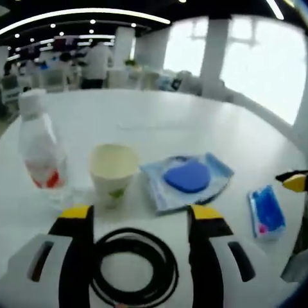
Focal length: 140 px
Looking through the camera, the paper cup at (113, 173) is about 0.16 m away.
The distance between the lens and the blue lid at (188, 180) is 0.26 m.
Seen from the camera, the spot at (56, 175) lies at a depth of 0.12 m.
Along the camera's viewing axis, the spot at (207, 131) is 0.52 m out.
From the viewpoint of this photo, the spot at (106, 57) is 1.85 m away.
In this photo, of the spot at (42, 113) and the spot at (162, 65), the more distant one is the spot at (162, 65).
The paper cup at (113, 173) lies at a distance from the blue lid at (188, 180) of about 0.16 m.
